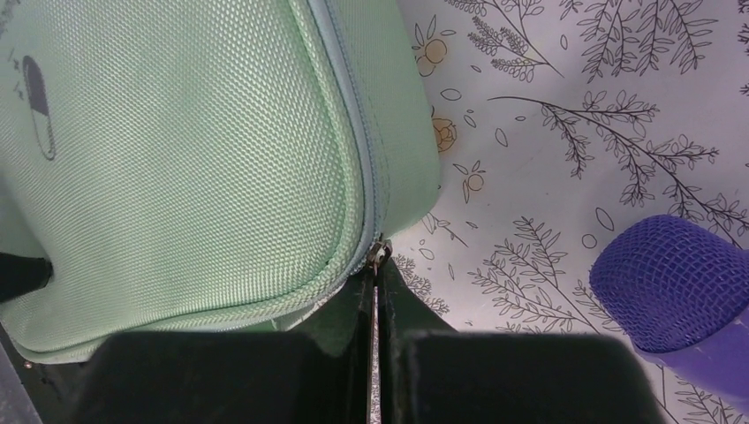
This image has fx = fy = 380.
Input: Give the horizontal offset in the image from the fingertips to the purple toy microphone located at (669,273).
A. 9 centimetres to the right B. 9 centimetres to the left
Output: A. 9 centimetres to the right
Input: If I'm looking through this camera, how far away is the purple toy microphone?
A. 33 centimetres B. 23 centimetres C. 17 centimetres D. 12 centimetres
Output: D. 12 centimetres
